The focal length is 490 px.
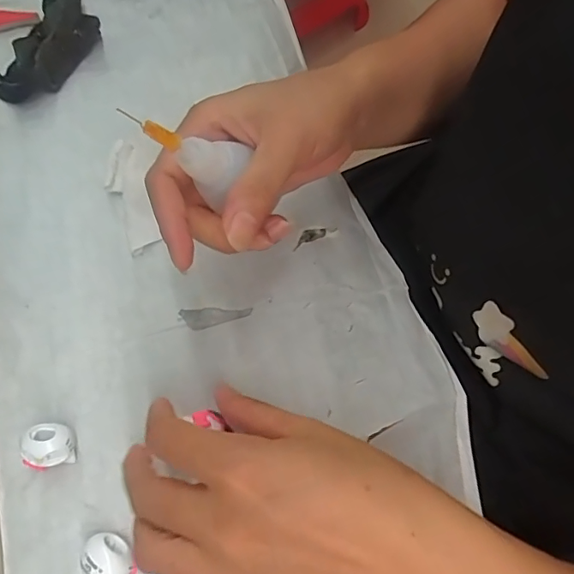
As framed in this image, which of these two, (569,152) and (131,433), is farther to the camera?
(131,433)

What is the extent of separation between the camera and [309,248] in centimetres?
28.5

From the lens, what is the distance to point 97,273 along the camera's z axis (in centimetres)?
27.3

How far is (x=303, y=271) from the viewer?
0.922ft

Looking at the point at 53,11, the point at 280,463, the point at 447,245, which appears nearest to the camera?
the point at 280,463

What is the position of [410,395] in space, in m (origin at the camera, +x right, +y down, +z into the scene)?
(0.061, 0.055, 0.257)

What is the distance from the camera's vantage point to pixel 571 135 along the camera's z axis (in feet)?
0.707

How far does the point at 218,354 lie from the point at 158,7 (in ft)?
0.829

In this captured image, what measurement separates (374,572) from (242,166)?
0.157m

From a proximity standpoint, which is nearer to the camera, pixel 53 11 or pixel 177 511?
pixel 177 511

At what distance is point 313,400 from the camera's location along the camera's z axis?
0.849 feet

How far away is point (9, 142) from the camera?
29.0cm

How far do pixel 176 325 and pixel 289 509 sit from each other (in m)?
0.127

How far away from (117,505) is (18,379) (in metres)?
0.084

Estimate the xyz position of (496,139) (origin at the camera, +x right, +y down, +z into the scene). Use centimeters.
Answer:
(9.6, -6.9, 24.3)

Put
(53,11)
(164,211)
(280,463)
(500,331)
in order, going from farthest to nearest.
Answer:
(53,11) → (500,331) → (164,211) → (280,463)

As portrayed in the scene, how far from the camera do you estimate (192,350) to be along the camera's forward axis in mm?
259

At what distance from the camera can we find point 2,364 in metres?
0.248

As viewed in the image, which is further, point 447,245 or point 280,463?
point 447,245

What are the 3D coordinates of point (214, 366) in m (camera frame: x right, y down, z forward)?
(-0.039, 0.042, 0.258)

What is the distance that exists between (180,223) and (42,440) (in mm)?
127

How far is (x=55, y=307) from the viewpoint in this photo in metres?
0.261

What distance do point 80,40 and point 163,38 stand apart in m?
0.056
